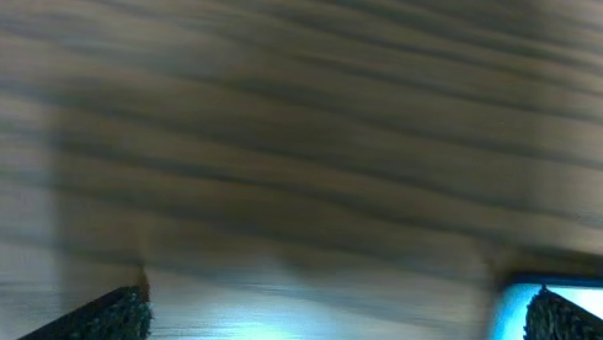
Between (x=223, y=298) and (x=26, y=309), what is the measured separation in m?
0.05

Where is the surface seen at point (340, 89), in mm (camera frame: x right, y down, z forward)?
(10, -20, 100)

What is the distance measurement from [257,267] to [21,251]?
5.5 cm

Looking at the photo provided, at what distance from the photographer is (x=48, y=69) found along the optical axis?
0.10 meters

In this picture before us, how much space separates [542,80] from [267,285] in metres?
0.09

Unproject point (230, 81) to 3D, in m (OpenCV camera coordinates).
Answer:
(-0.017, -0.021, 0.098)

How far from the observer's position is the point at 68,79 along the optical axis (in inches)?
3.79

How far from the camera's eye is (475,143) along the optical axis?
10.3 centimetres

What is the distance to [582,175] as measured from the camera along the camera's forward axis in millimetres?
106

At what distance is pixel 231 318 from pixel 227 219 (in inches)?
1.03

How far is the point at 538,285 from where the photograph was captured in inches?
4.28

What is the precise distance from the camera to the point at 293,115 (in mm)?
100

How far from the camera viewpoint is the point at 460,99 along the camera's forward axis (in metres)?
0.10

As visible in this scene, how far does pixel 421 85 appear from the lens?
3.96 inches

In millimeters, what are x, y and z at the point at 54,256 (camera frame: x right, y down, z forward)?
(-59, 21, 101)

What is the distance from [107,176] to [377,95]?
0.224 feet

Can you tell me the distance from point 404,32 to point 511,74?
3.1 centimetres

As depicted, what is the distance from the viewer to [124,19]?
3.75 inches
